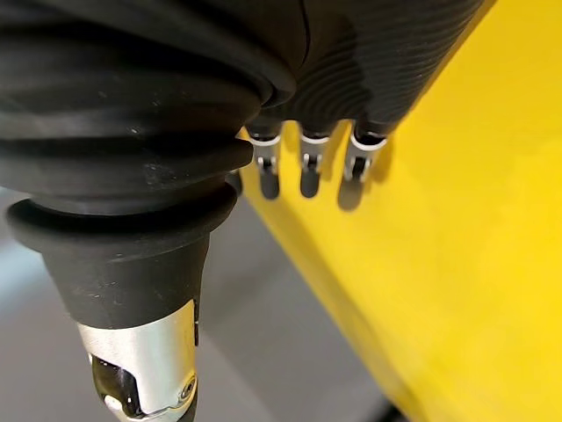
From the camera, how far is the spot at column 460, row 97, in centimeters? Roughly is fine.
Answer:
9 centimeters
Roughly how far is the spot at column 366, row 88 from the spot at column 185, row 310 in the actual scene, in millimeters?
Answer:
90 millimeters
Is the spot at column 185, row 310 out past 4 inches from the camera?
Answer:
no
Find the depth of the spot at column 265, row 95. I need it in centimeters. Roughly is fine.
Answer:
7 centimeters
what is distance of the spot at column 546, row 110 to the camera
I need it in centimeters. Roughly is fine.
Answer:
7 centimeters
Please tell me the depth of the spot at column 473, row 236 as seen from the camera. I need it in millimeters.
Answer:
112 millimeters
